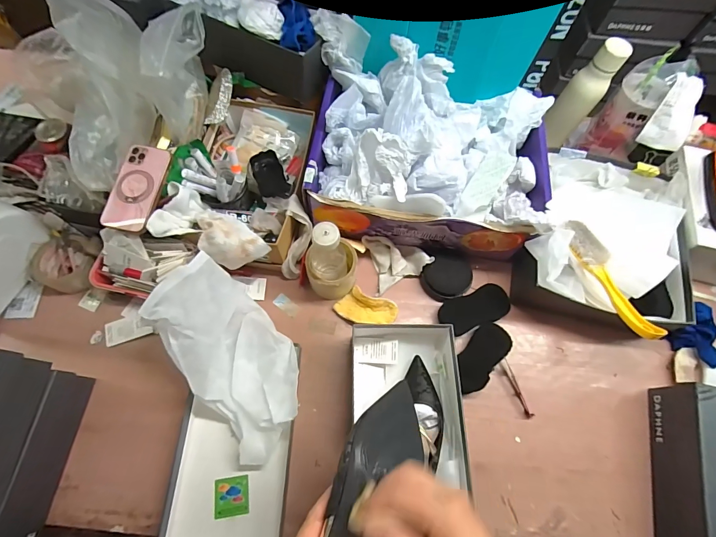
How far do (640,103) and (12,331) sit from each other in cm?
117.4

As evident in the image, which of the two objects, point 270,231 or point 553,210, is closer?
point 270,231

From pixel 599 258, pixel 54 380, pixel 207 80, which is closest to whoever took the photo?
pixel 54 380

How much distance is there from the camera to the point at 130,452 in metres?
0.540

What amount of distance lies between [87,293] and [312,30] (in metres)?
0.622

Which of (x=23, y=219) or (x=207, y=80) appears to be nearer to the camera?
(x=23, y=219)

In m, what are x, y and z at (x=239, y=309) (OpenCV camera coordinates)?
(-0.193, 0.067, 0.570)

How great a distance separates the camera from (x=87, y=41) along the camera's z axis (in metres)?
0.469

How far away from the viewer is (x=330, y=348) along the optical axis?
0.611 meters

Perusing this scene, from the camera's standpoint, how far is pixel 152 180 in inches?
22.58

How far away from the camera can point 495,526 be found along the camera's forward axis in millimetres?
522

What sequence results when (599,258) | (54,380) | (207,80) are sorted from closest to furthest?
(54,380), (599,258), (207,80)

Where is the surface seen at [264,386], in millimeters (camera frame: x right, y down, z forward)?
(-145, 182, 545)

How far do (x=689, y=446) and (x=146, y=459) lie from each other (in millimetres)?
798

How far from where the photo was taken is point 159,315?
479 mm

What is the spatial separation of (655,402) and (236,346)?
69.4 cm

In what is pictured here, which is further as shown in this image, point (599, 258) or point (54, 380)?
point (599, 258)

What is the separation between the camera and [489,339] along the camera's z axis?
23.84 inches

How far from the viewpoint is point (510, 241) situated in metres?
0.609

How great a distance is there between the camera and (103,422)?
55.6 cm

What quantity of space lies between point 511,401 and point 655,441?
0.735 feet

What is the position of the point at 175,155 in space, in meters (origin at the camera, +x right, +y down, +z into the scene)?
(-0.313, -0.195, 0.604)

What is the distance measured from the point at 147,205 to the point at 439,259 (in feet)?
1.646
